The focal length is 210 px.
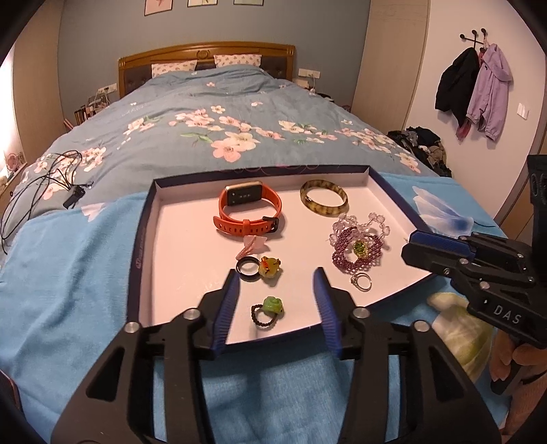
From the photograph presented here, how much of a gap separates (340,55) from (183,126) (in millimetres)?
2290

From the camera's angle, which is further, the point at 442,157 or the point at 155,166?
the point at 442,157

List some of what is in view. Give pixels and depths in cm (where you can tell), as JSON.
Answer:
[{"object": "orange watch", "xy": [249, 212], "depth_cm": 22.9}, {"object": "white tray", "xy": [184, 239], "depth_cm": 19.3}, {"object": "bangle", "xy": [323, 198]}, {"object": "silver ring", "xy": [361, 281]}, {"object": "flowered quilt", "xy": [222, 119]}, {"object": "yellow ring", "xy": [268, 268]}]

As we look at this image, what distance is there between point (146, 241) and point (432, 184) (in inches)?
19.71

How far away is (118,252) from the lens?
0.167 m

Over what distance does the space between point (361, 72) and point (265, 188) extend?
262.8cm

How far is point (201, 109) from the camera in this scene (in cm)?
68.6

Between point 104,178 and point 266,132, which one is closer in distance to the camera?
point 104,178

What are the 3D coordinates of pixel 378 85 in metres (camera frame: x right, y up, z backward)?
(1.105, 1.457, -1.736)

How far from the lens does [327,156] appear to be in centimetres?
52.5

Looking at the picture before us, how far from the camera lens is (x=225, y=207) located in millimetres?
231

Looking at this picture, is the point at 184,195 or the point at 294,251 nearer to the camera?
the point at 294,251

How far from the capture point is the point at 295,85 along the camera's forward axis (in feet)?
5.009

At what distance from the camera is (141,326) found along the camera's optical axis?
6.3 cm

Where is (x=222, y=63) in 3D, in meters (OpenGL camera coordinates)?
(-0.480, 1.404, -1.459)

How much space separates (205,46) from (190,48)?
0.481 ft

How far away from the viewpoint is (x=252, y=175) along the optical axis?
0.815ft

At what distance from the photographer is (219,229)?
0.664 feet
